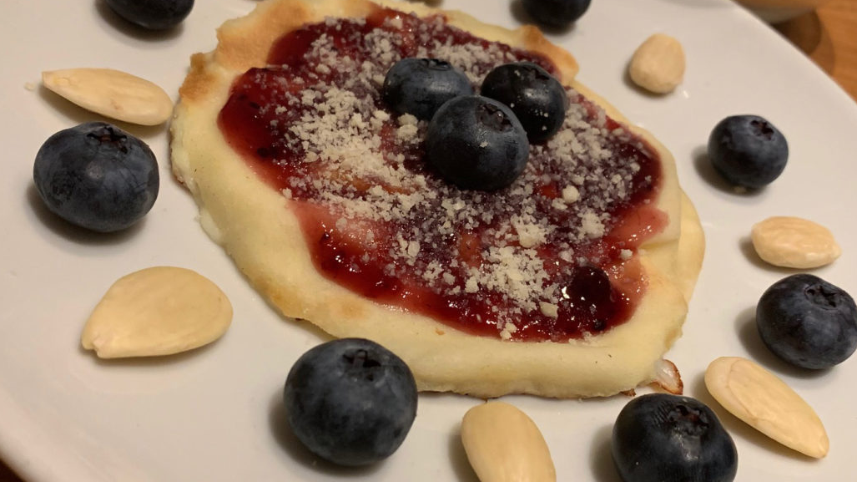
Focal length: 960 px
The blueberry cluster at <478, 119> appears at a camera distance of 0.14 m.
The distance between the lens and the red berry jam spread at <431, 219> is 0.14 m.
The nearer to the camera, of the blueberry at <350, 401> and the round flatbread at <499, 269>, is the blueberry.
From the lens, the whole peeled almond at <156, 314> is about 0.12 m away.
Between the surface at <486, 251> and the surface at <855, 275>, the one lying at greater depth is the surface at <855, 275>.
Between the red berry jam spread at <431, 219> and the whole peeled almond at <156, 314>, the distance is 0.04 m.
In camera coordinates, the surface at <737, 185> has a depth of 0.18 m.
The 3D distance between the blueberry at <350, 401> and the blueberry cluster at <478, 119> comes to 0.05 m.
